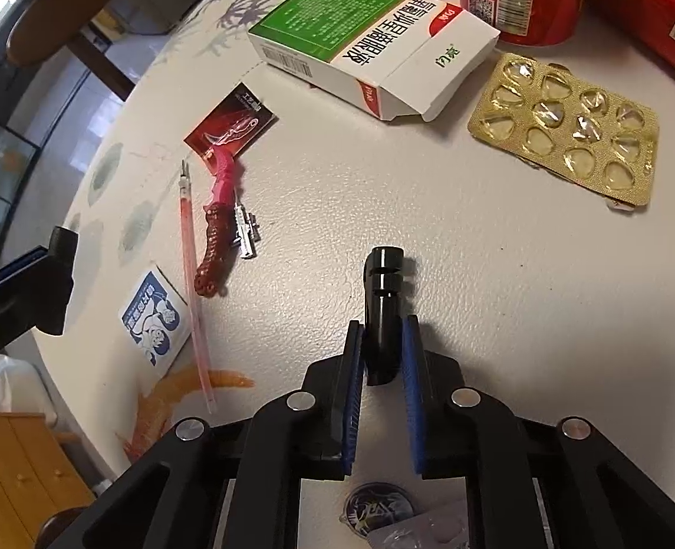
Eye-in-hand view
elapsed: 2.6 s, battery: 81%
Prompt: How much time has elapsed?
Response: 2.6 seconds have elapsed.

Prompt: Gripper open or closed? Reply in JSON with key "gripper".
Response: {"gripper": "closed"}

Prompt: Check whether the distance from the camera to the gold blister pack near 566,130 is below 0.064 m.
Response: nope

Prompt: Depth comparison between the spot at pixel 472,378 and the pink toy knife near 218,222: which is farther? Tell me briefly.
Response: The pink toy knife near 218,222, by depth.

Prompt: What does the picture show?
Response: A black gripper holds a small black object over a pale tabletop scattered with a medicine box, an empty blister pack and other small items.

Prompt: Estimate the distance from the camera to the white table near 526,281. Tell me briefly.
Response: About 0.120 m from the camera.

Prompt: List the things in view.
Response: Medicine box, blister pack, refill, small packets, toy knife, black cap, gripper

